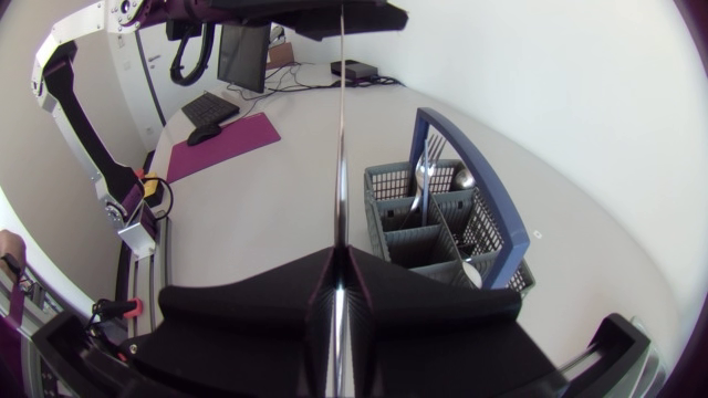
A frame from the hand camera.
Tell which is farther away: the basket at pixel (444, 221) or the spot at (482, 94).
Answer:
spot at (482, 94)
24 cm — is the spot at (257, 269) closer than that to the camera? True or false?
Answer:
false
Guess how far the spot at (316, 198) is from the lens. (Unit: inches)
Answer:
18.9
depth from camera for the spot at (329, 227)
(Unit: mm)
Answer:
423
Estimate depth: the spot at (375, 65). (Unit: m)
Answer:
1.077
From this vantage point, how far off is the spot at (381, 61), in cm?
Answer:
102.9
